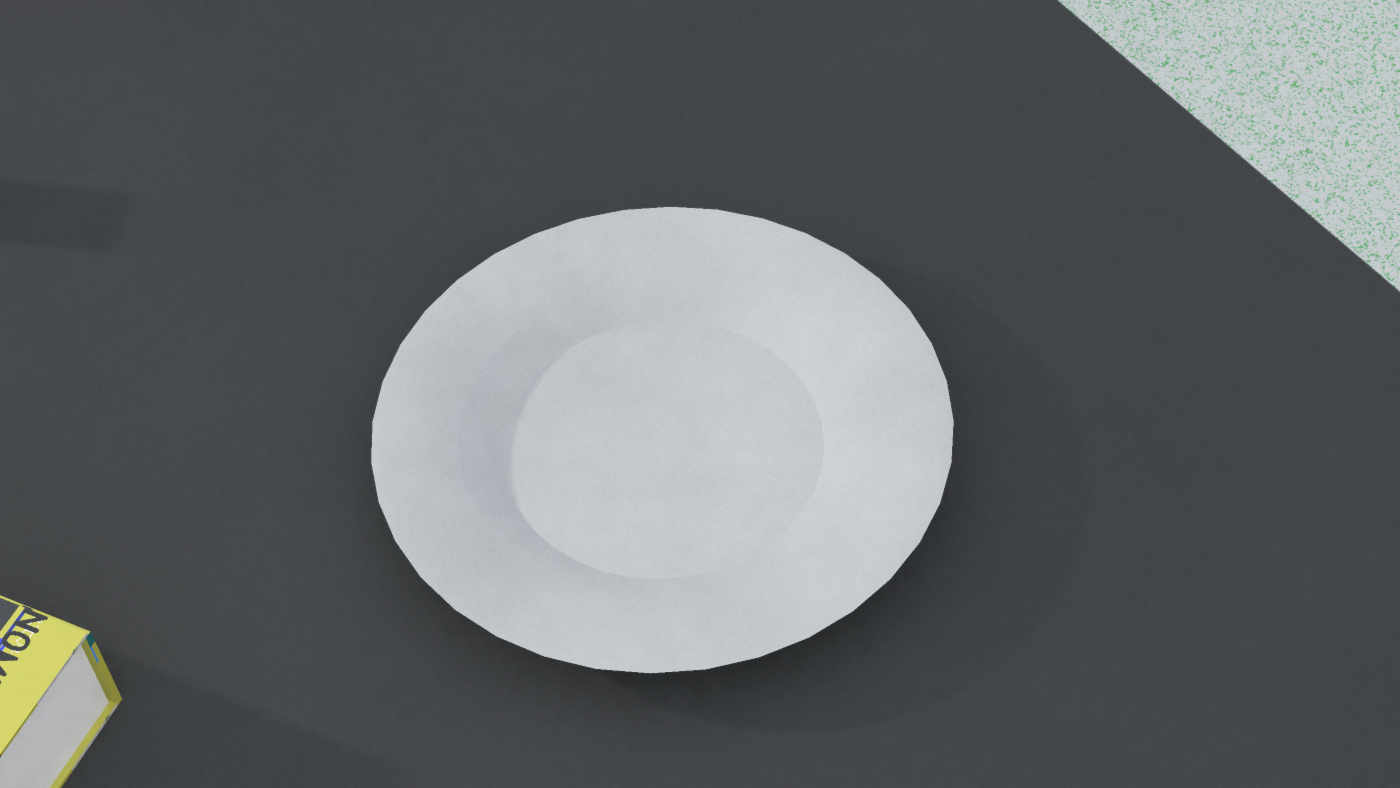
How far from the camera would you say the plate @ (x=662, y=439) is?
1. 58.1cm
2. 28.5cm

1

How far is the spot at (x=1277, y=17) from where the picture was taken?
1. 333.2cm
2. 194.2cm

2

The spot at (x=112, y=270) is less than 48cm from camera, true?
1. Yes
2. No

2

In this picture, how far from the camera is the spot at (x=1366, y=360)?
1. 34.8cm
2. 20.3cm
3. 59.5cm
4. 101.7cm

3

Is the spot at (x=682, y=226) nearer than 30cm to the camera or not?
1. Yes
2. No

2

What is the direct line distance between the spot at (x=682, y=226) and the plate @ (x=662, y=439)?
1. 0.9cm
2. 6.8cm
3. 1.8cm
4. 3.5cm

2

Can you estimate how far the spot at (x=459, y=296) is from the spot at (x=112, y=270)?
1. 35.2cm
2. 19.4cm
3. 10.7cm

3

